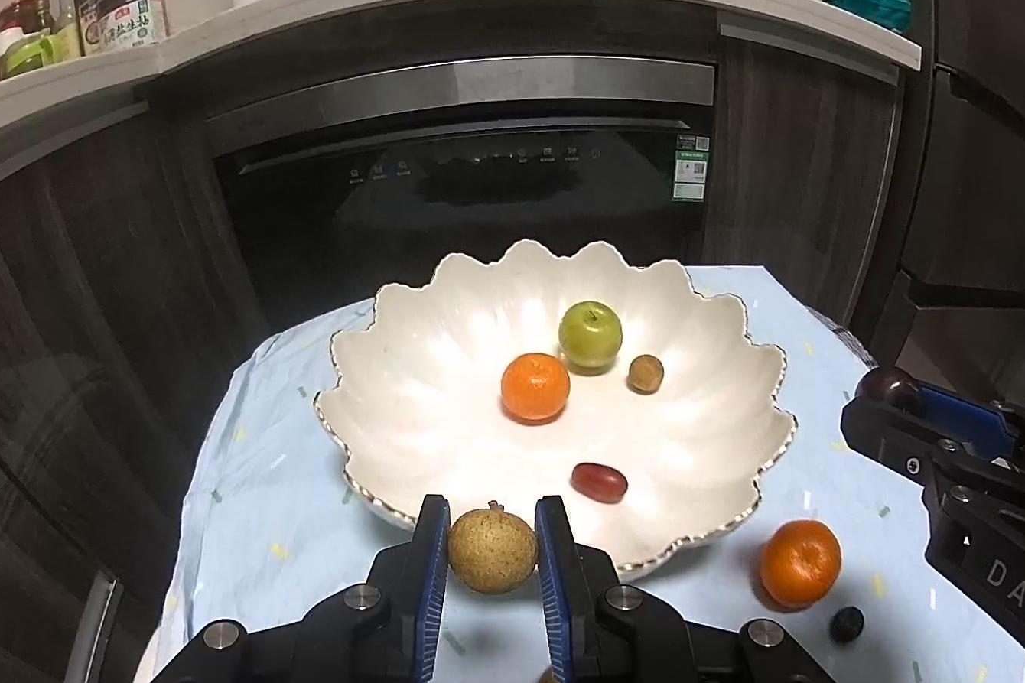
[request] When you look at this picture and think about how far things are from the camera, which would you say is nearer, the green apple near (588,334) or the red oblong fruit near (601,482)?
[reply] The red oblong fruit.
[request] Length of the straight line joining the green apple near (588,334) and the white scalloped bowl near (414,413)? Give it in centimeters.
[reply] ~13.1 centimeters.
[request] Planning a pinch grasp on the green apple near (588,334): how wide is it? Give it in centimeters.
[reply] ~4.5 centimeters.
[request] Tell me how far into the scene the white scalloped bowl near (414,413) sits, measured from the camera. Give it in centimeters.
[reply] ~31.7 centimeters.
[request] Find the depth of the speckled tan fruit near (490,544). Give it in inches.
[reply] ~4.0 inches.
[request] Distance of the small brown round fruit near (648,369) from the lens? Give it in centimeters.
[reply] ~31.2 centimeters.
